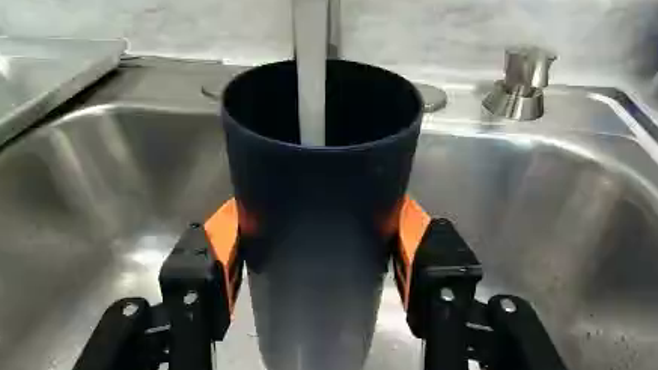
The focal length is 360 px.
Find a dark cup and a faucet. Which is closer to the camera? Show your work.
Dark cup: at (319, 206), depth ≈ 10.8 cm
Faucet: at (514, 98), depth ≈ 33.1 cm
Compare the depths: 10.8 < 33.1
Answer: dark cup
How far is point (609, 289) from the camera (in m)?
0.279
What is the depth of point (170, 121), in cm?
37.3
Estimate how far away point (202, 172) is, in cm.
39.5
